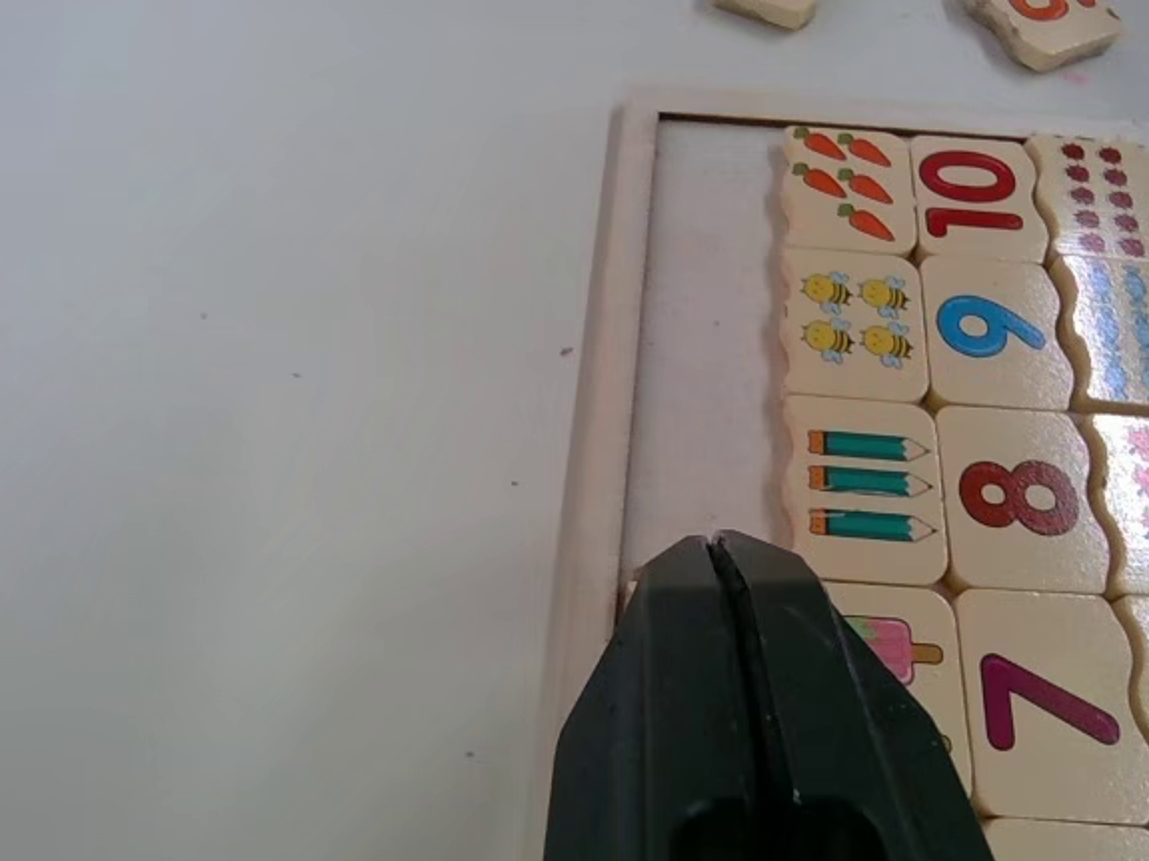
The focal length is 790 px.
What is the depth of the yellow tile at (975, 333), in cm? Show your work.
True span ≈ 2.6 cm
Endpoints: (928, 333), (1056, 333)
Span in pixels = 1056 - 928 = 128 px
Distance from the camera = focal length · true span / span in pixels = 790 · 2.6 / 128 = 16.0 cm
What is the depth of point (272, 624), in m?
0.128
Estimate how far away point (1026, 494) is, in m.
0.139
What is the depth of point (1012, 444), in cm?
14.3
